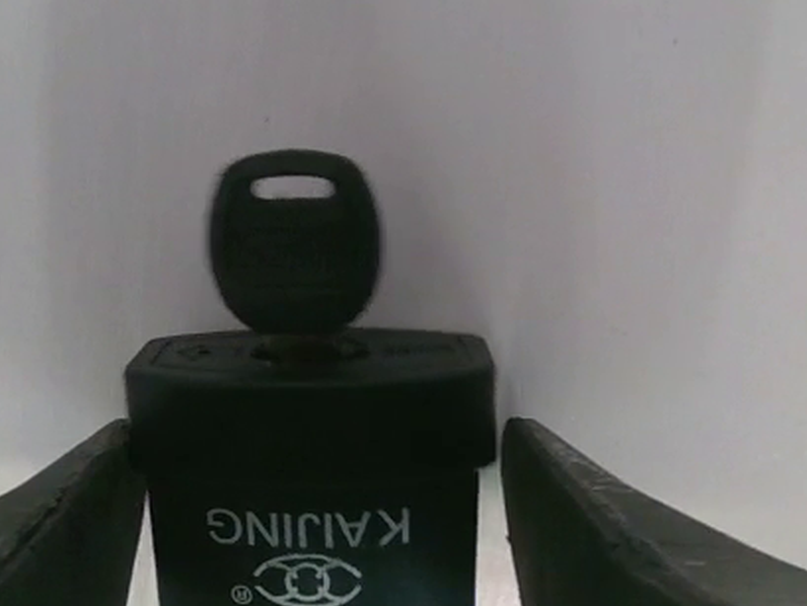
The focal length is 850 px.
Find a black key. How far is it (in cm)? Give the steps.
Location: (294, 247)
Opposite edges: (208, 243), (381, 243)
Size in pixels = 381 - 208 = 173 px
Real size ≈ 2.6 cm
Distance = focal length * real size / size in pixels = 850 * 2.6 / 173 = 12.8 cm
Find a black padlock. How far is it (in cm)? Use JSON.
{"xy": [308, 484], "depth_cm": 12.5}
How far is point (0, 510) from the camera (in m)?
0.101
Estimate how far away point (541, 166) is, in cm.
14.1
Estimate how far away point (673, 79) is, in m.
0.137
